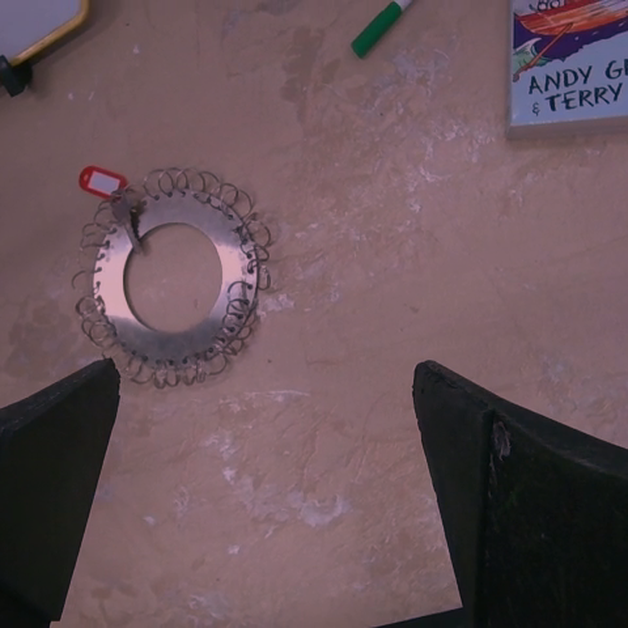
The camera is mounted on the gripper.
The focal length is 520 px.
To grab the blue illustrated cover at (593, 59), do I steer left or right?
right
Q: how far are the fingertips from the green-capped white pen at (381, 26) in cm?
roughly 31.2 cm
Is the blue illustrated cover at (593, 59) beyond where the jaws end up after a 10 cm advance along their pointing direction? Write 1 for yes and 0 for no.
1
